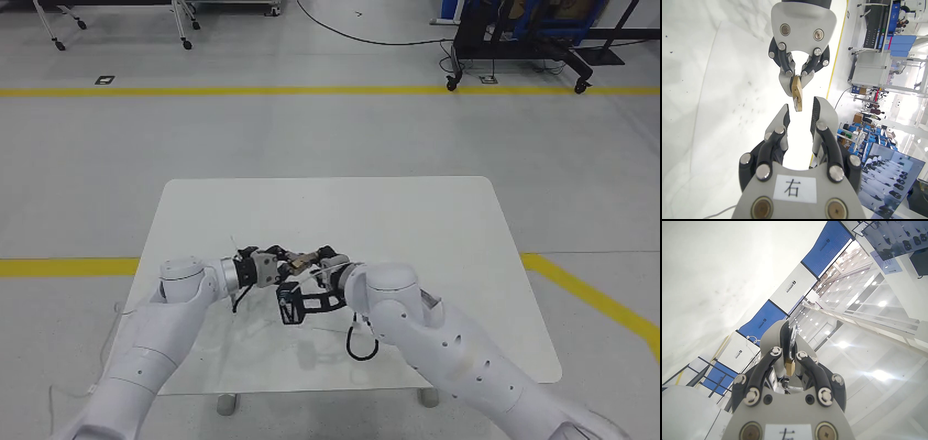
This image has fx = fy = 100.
Operator: Distance of the point at (769, 18) from the lens? Round it.
Robot: 21cm
Operator: Range to the key at (795, 104)? Round it.
Robot: 15cm
Operator: Tell me the distance from the viewpoint to the lock at (797, 87). Round it.
Robot: 14cm
Operator: If I'm looking through this camera, how far away is the point at (787, 20)? Round it.
Robot: 10cm
